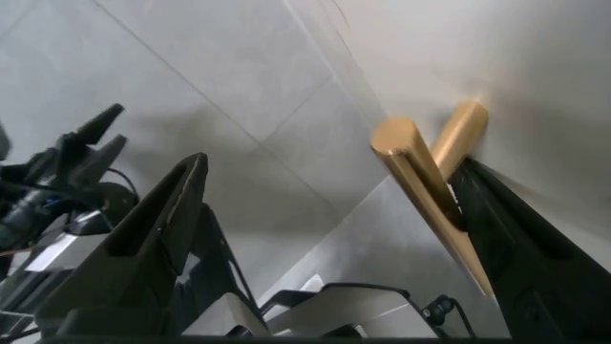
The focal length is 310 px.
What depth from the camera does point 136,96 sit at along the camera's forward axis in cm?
52.8

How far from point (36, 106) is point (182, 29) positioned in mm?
260

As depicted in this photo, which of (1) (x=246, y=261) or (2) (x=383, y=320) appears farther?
(1) (x=246, y=261)

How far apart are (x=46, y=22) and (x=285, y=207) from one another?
22.27 inches

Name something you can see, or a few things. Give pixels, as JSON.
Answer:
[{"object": "handle", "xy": [431, 177]}]

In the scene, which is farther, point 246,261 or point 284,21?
point 246,261

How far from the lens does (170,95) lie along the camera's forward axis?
0.544 metres

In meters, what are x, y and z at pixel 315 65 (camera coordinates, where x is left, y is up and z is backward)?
(-0.019, 0.216, -0.628)

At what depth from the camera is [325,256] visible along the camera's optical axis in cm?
90.3

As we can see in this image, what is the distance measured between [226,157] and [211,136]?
0.059 meters

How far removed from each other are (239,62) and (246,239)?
0.445m

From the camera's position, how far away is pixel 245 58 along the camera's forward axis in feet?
1.847

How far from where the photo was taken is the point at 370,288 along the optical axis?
2.081 ft

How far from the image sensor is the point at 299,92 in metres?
0.644

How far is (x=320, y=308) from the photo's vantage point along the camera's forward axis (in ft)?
2.261

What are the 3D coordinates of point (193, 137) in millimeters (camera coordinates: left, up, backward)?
(218, 69, -602)

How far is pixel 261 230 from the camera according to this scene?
2.653ft
